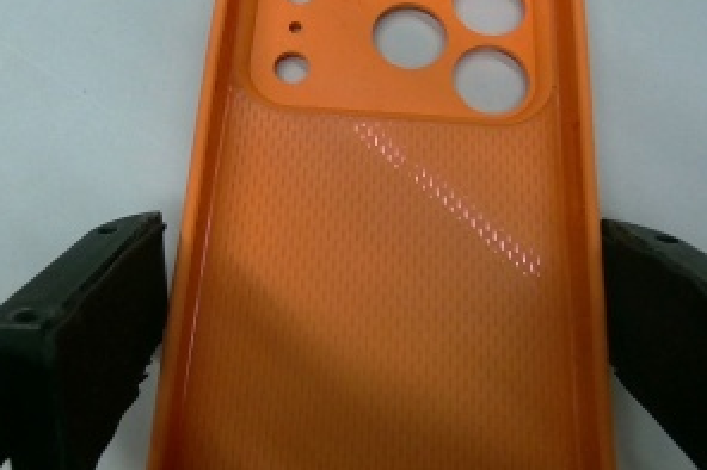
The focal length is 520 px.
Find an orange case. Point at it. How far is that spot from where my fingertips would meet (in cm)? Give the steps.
Where the fingertips would meet: pixel (365, 232), depth ≈ 11.2 cm
Orange case: pixel (385, 339), depth ≈ 8.6 cm
Forward = object depth − fingertip depth = 8.6 − 11.2 = -2.6 cm
Right of the fingertips ≈ 0.1 cm
Down from the fingertips ≈ 1.6 cm
Straight-line distance = √(forward² + right² + down²) = √((-2.6)² + 0.1² + 1.6²) = 3.1 cm
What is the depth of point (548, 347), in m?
0.09
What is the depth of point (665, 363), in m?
0.07
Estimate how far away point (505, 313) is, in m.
0.09
